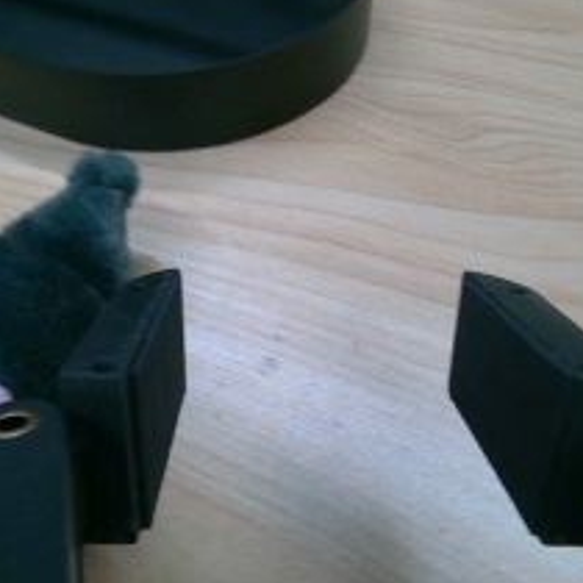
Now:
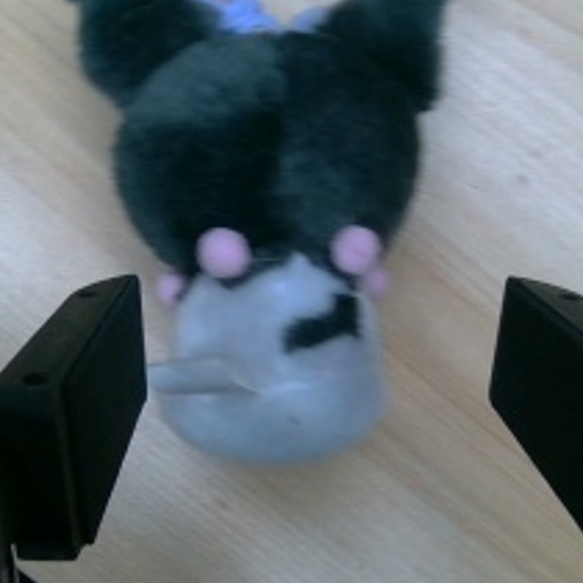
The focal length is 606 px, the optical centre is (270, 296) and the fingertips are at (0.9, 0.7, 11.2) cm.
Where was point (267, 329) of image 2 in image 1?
out of view
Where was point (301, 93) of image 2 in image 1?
out of view
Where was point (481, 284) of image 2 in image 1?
[248, 488]
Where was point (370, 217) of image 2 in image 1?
[2, 375]
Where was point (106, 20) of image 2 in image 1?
out of view
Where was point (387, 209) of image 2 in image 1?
[36, 371]
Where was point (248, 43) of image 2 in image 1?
out of view
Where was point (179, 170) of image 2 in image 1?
out of view
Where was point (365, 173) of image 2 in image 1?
out of view
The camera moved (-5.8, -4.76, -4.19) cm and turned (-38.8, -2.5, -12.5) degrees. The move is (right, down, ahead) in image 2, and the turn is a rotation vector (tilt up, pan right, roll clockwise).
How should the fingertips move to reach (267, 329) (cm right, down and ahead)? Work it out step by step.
Same point in image 1: out of view, so can't triangulate
Estimated depth: about 12.3 cm
Right of the camera = (x - centre x) * depth / focal length = (267 - 270) * 12.3 / 606 = -0.1 cm
Down from the camera = (y - centre y) * depth / focal length = (329 - 296) * 12.3 / 606 = 0.7 cm
Offset = (right, down, depth) - fingertips = (-0.1, 0.7, 12.3) - (0.9, 0.7, 11.2) = (-1.0, 0.0, 1.1) cm
If I closed now, would that point be between the fingertips? maybe
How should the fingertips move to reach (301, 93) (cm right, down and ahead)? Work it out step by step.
Same point in image 1: out of view, so can't triangulate
Estimated depth: about 12.6 cm
Right of the camera = (x - centre x) * depth / focal length = (301 - 270) * 12.6 / 606 = 0.6 cm
Down from the camera = (y - centre y) * depth / focal length = (93 - 296) * 12.6 / 606 = -4.2 cm
Offset = (right, down, depth) - fingertips = (0.6, -4.2, 12.6) - (0.9, 0.7, 11.2) = (-0.3, -4.9, 1.4) cm
If I closed now, would that point be between the fingertips? no
